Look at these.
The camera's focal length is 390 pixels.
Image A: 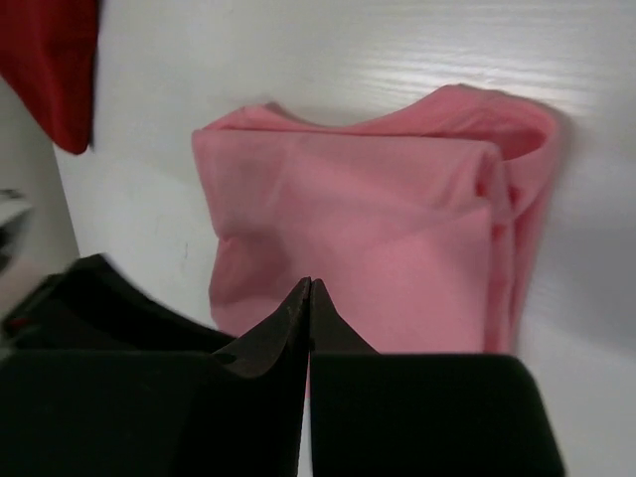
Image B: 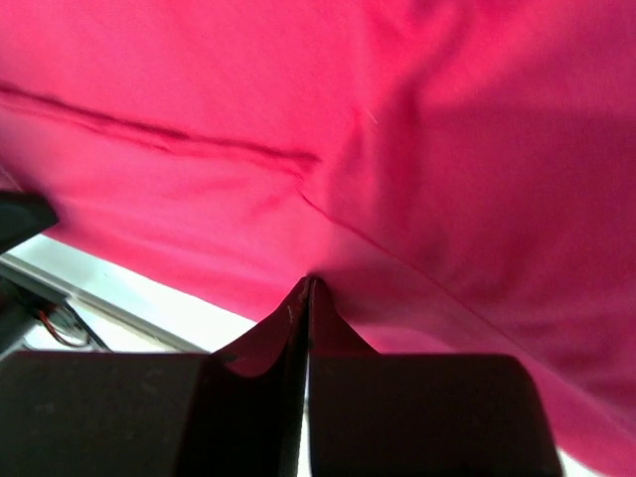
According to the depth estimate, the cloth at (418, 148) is 3 in from the camera.
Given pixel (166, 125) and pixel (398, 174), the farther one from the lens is pixel (166, 125).
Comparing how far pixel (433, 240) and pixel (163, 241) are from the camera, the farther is pixel (163, 241).
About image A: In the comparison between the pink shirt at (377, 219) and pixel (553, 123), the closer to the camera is pixel (553, 123).
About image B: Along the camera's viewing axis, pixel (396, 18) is 3 in out.
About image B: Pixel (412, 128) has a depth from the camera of 3 in.
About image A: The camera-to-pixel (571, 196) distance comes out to 7 in.
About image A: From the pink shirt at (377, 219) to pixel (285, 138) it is 3 in.
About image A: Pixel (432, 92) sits 8 in from the camera.
